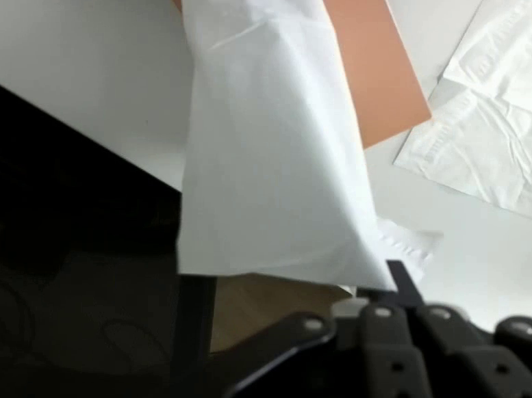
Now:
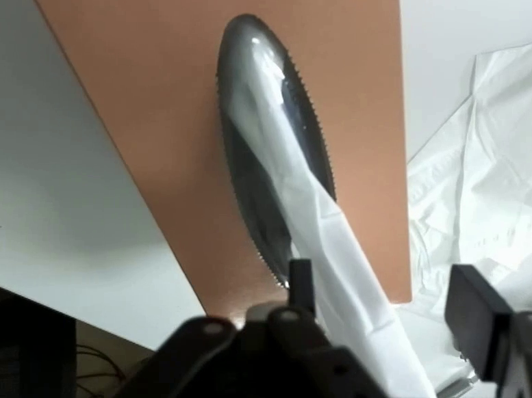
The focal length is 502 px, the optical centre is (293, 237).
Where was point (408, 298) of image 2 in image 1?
[425, 110]
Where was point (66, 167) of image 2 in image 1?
[181, 65]
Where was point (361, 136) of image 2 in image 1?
out of view
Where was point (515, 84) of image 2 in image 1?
out of view
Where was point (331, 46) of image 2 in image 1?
out of view
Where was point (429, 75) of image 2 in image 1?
out of view
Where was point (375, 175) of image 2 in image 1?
out of view
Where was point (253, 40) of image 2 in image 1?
out of view
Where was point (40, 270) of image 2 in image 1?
[176, 159]
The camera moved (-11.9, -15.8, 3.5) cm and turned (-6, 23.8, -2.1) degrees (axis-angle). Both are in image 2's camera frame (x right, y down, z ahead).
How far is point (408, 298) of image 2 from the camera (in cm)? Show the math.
Match in image 1: (425, 110)
Lens distortion: small
With the camera's turn undone = (425, 110) rotated by (6, -23.8, 2.1) degrees = (219, 57)
Shift in y = 57 − 298 = -241 px
Pixels from centre = 57 − 237 = -180 px
Depth = (focal length × move down − pixels from centre × move ahead) / shift = (502 × (-15.8) − (-180) × 3.5) / (-241) = (-7931.6 − (-630)) / (-241) = -7301.6 / (-241) = 30.3 cm
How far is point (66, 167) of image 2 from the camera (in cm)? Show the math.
Match in image 1: (181, 65)
Lens distortion: small
With the camera's turn undone = (181, 65) rotated by (6, -23.8, 2.1) degrees = (-80, -52)
Shift in y = -52 − 167 = -219 px
Pixels from centre = -52 − 237 = -289 px
Depth = (focal length × move down − pixels from centre × move ahead) / shift = (502 × (-15.8) − (-289) × 3.5) / (-219) = (-7931.6 − (-1011.5)) / (-219) = -6920.1 / (-219) = 31.6 cm
